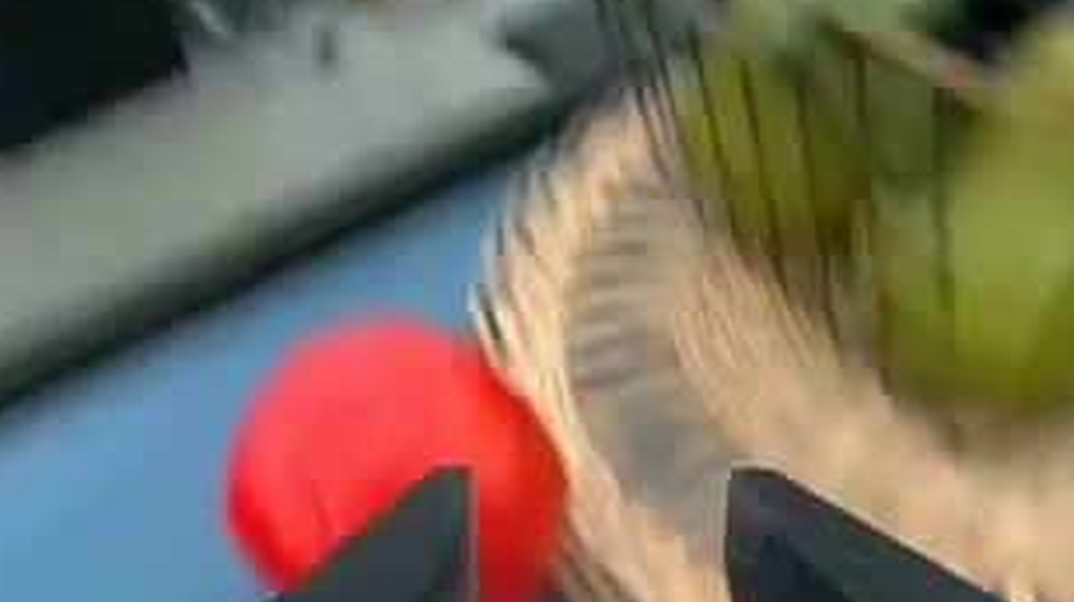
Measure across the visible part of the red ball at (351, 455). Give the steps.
Physical size ~ 7.5 cm
Edge pixels: (239, 425), (560, 512)
Apparent size = sqrt((560 - 239)**2 + (512 - 425)**2) = 333 px
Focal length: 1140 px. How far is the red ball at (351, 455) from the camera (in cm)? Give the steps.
Depth = focal length * physical size / apparent size = 1140 * 7.5 / 333 = 25.7 cm
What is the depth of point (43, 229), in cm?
201.9
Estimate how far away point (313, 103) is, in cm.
221.5
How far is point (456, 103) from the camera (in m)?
2.128
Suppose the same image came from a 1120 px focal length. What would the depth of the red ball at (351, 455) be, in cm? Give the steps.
Depth = focal length * physical size / apparent size = 1120 * 7.5 / 333 = 25.2 cm
